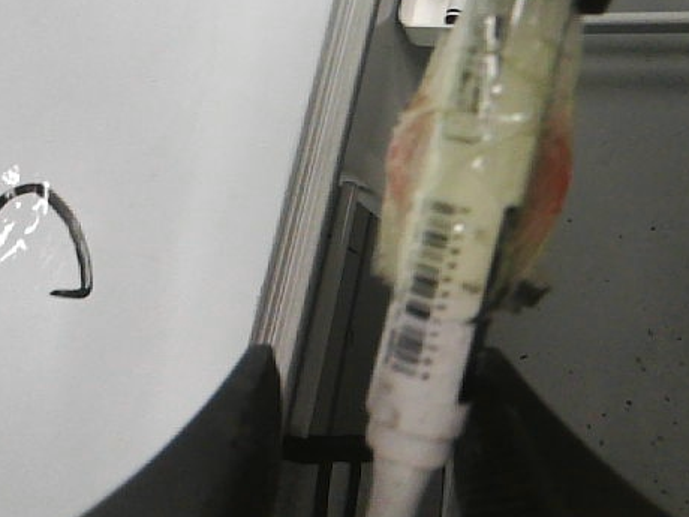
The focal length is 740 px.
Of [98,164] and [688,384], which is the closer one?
[98,164]

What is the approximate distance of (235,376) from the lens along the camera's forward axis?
10.3cm

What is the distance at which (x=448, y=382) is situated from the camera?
10.5 cm

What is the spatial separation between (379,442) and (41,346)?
0.554ft

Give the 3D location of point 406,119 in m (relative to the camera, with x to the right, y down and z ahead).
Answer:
(0.010, -0.021, 0.112)

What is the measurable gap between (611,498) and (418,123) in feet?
0.18

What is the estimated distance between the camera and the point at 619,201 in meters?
1.06

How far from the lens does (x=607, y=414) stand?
1.00m

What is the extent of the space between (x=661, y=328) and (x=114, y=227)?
903 mm

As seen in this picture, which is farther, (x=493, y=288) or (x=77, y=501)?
(x=77, y=501)

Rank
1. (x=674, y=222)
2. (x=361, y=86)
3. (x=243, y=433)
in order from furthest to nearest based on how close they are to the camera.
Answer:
1. (x=674, y=222)
2. (x=361, y=86)
3. (x=243, y=433)

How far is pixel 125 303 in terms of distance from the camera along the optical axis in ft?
0.84

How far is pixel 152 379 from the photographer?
0.26 m

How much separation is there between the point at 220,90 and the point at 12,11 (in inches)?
2.89

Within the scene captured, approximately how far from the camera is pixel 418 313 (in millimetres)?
104

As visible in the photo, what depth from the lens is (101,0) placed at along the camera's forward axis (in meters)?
0.26

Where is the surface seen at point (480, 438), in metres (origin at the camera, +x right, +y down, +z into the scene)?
(0.018, 0.024, 0.100)

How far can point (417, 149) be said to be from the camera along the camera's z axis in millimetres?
106

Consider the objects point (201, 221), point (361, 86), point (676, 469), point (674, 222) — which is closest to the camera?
point (201, 221)

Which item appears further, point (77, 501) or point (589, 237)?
point (589, 237)

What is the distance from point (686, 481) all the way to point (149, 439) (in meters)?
0.87

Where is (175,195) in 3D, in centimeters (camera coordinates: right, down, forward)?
(-6.1, -2.3, 26.7)

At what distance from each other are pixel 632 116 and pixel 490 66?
3.572 ft
